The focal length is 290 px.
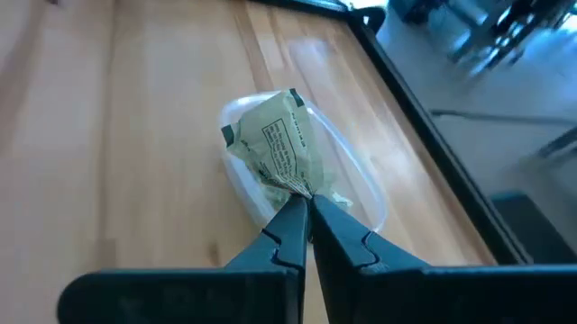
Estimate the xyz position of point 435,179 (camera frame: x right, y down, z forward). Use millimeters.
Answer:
(172, 22, 338)

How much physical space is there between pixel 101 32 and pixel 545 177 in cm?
274.9

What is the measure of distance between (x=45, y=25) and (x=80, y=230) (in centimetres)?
21.8

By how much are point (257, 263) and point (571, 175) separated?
3.109m

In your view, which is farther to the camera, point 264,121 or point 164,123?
point 164,123

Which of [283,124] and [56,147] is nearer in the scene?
[283,124]

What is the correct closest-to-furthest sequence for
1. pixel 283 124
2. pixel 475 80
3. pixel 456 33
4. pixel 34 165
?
pixel 283 124
pixel 34 165
pixel 475 80
pixel 456 33

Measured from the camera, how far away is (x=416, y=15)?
296.0cm

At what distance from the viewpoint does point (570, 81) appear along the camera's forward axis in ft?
11.135

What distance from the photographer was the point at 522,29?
9.011 ft

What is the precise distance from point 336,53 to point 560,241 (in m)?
2.103

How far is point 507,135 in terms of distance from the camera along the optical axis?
2.276 metres

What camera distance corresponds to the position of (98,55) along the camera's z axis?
0.277 metres

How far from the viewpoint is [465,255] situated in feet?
0.931

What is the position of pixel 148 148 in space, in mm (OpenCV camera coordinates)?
(-112, -10, 237)

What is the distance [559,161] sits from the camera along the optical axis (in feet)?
7.587

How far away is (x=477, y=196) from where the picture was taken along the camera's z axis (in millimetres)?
318

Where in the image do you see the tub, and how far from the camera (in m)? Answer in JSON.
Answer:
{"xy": [361, 193], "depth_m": 0.286}
